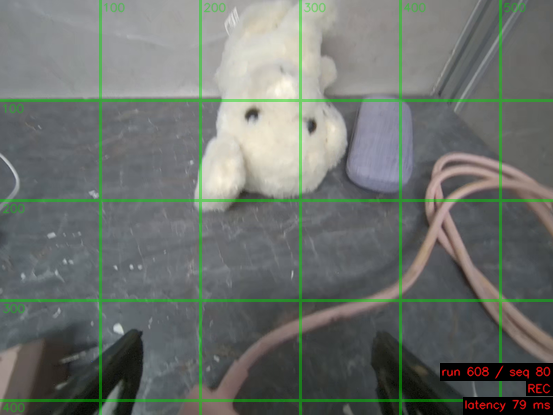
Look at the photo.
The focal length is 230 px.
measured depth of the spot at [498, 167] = 24.5 cm
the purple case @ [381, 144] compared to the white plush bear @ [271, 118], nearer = The white plush bear
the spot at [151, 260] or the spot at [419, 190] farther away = The spot at [419, 190]
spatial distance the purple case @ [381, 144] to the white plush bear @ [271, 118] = 12.5 cm
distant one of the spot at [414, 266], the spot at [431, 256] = The spot at [431, 256]
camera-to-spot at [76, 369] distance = 14.3 cm
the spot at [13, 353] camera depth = 13.0 cm
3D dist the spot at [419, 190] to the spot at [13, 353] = 35.0 cm
